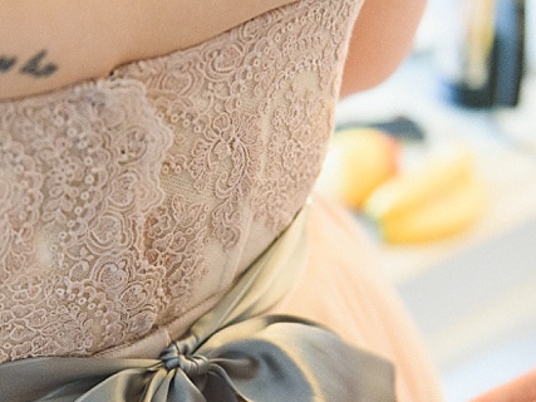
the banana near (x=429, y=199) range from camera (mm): 2048
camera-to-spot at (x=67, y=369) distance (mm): 1207
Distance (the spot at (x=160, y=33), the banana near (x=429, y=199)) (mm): 991
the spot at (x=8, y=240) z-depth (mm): 1142
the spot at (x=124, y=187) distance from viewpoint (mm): 1151
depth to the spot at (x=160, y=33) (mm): 1114
